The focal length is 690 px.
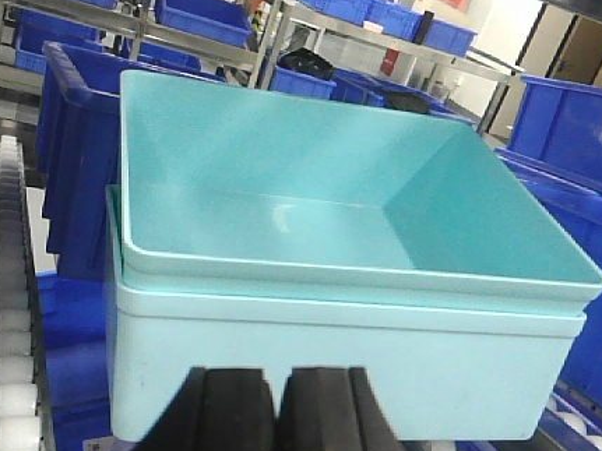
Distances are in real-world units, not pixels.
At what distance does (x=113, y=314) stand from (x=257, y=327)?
0.083m

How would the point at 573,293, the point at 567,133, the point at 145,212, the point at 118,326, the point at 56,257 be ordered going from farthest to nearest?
the point at 567,133
the point at 56,257
the point at 145,212
the point at 573,293
the point at 118,326

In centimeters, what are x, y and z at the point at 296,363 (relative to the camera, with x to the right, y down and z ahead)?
(-0.3, 8.3, 41.4)

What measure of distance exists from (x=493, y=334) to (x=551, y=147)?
2.484 feet

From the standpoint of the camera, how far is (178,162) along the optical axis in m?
0.602

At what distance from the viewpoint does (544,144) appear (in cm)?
114.5

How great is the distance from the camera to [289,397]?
105 millimetres

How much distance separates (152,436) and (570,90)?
1134 mm

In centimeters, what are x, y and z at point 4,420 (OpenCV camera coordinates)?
(-16.7, 11.1, 38.6)

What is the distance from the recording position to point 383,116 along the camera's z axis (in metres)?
0.660

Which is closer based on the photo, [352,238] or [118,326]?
[118,326]

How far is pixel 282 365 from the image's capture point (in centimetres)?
41.1

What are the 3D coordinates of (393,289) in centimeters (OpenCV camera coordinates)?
(5.5, 3.8, 41.6)

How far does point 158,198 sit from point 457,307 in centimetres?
26.3

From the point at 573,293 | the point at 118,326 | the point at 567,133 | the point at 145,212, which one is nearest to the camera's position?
the point at 118,326

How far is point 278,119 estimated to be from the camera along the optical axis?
625 mm

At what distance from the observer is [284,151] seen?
613 millimetres

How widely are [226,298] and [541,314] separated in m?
0.213

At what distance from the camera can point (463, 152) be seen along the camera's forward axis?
61.9cm

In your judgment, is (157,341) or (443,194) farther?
(443,194)

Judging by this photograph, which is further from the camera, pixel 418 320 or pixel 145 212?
pixel 145 212

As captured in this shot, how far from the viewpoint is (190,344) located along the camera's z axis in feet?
1.266
